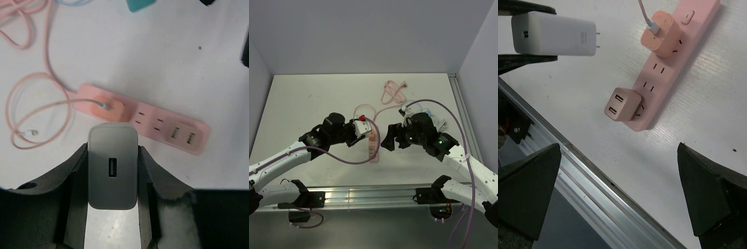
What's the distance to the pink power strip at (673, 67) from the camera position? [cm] 26.4 cm
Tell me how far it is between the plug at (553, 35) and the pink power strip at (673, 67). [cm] 15.7 cm
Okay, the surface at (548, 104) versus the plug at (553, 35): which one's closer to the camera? the plug at (553, 35)
